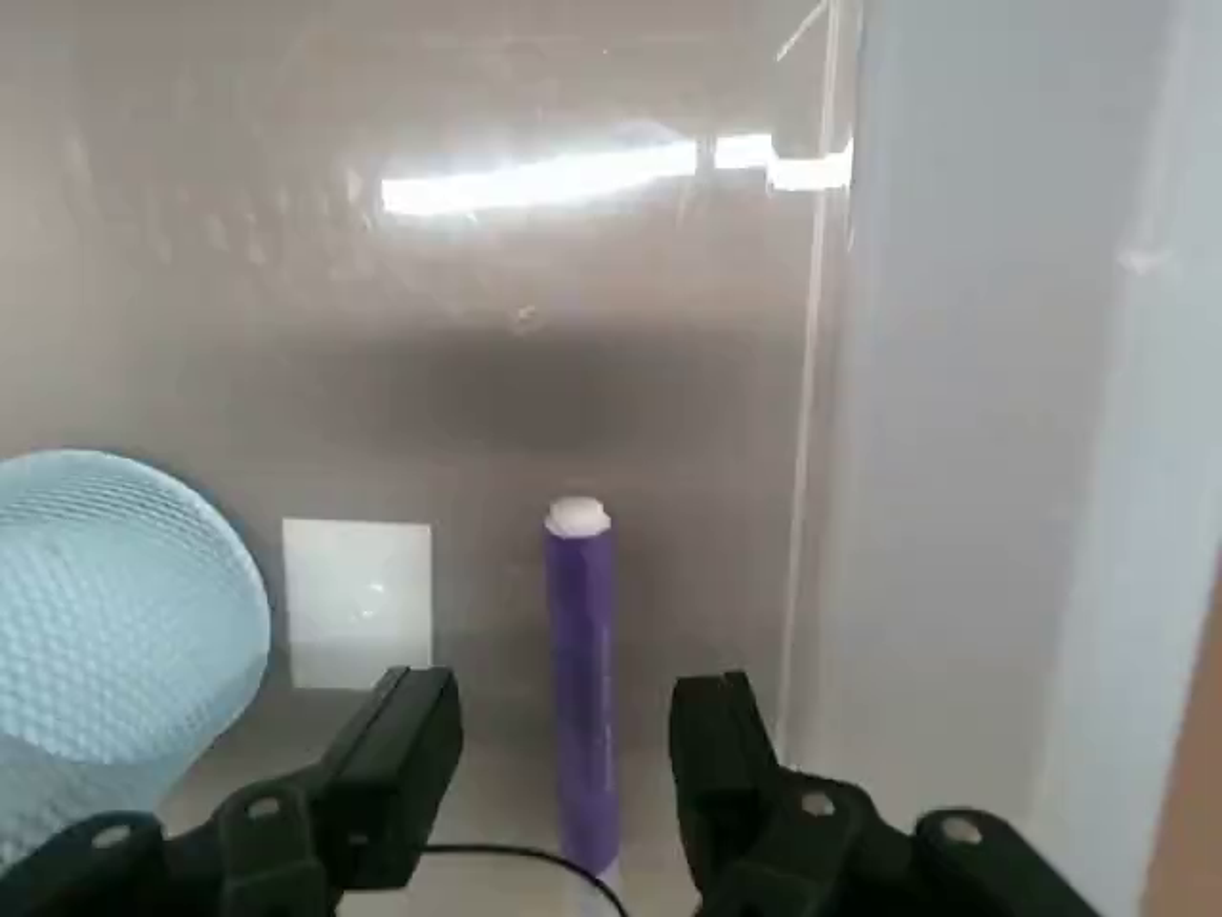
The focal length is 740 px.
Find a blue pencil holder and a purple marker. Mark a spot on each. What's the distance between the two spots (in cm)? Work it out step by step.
Blue pencil holder: at (113, 631), depth: about 12.9 cm
Purple marker: at (577, 667), depth: about 18.3 cm
Difference across the image: about 8.2 cm
Depth difference = 18.3 - 12.9 = 5.4 cm
Total distance = sqrt(difference across the image^2 + depth difference^2) = sqrt(8.2^2 + 5.4^2) = 9.8 cm
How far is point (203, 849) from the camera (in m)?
0.092
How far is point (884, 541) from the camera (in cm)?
18.5
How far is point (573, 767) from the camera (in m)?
0.191
